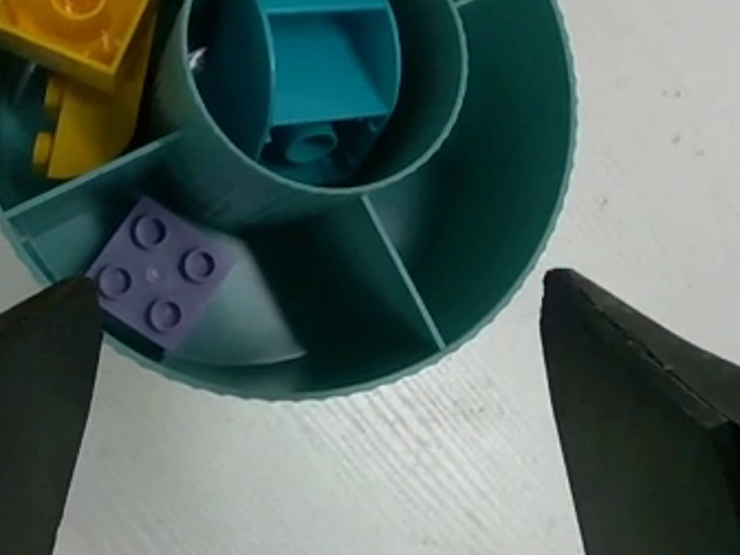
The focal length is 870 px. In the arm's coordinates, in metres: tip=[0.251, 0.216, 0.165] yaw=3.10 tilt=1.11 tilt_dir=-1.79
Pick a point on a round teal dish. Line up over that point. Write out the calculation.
Round teal dish: at (518, 225)
Spot straight below the gripper: (199, 324)
Error right in the picture ≈ 0.071 m
Error up in the picture ≈ 0.023 m
Picture right, in the arm's axes = (cos(yaw), sin(yaw)) = (cos(3.10), sin(3.10)) = (-0.999, 0.042)
Picture up, in the arm's axes = (-sin(yaw), cos(yaw)) = (-0.042, -0.999)
Move = error right * picture right + error up * picture up = 0.071 * (-0.999, 0.042) + 0.023 * (-0.042, -0.999) = (-0.072, -0.020) m
Goal = tip + move = (0.251, 0.216) + (-0.072, -0.020) = (0.179, 0.196) m
Distance to move = sqrt((-0.072)^2 + (-0.020)^2) = 0.075 m
Lined up before moving (within 0.02 m)? 0.075 >= 0.02, so no
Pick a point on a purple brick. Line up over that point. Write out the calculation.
Purple brick: at (164, 274)
Spot straight below the gripper: (199, 324)
Error right in the picture ≈ -0.016 m
Error up in the picture ≈ 0.012 m
Picture right, in the arm's axes = (cos(yaw), sin(yaw)) = (cos(3.10), sin(3.10)) = (-0.999, 0.042)
Picture up, in the arm's axes = (-sin(yaw), cos(yaw)) = (-0.042, -0.999)
Move = error right * picture right + error up * picture up = -0.016 * (-0.999, 0.042) + 0.012 * (-0.042, -0.999) = (0.015, -0.013) m
Goal = tip + move = (0.251, 0.216) + (0.015, -0.013) = (0.266, 0.203) m
Distance to move = sqrt(0.015^2 + (-0.013)^2) = 0.01985 m
Lined up before moving (within 0.02 m)? 0.01985 < 0.02, so yes
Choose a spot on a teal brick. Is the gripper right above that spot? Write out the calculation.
Teal brick: at (311, 60)
Spot straight below the gripper: (199, 324)
Error right in the picture ≈ 0.009 m
Error up in the picture ≈ 0.054 m
Picture right, in the arm's axes = (cos(yaw), sin(yaw)) = (cos(3.10), sin(3.10)) = (-0.999, 0.042)
Picture up, in the arm's axes = (-sin(yaw), cos(yaw)) = (-0.042, -0.999)
Move = error right * picture right + error up * picture up = 0.009 * (-0.999, 0.042) + 0.054 * (-0.042, -0.999) = (-0.011, -0.054) m
Goal = tip + move = (0.251, 0.216) + (-0.011, -0.054) = (0.240, 0.162) m
Distance to move = sqrt((-0.011)^2 + (-0.054)^2) = 0.055 m
Lined up (within 0.02 m)? 0.055 >= 0.02, so no
